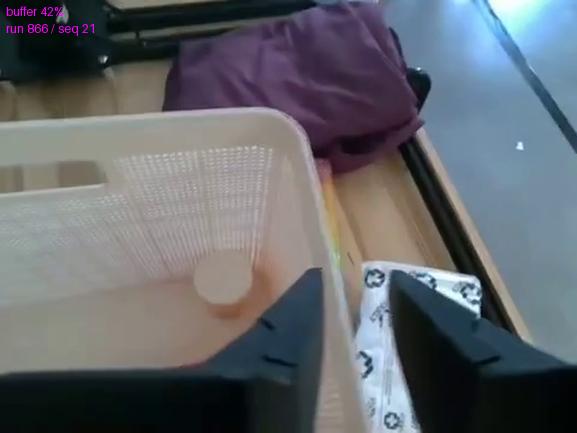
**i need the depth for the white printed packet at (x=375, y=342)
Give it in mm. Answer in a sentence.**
The camera is 327 millimeters from the white printed packet at (x=375, y=342).

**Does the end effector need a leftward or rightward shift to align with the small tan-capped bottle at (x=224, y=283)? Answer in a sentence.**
It's left for the small tan-capped bottle at (x=224, y=283).

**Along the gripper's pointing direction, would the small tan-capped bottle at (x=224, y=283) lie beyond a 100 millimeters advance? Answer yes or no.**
yes

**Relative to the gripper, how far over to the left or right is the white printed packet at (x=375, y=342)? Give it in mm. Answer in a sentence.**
It's 30 millimeters to the right.

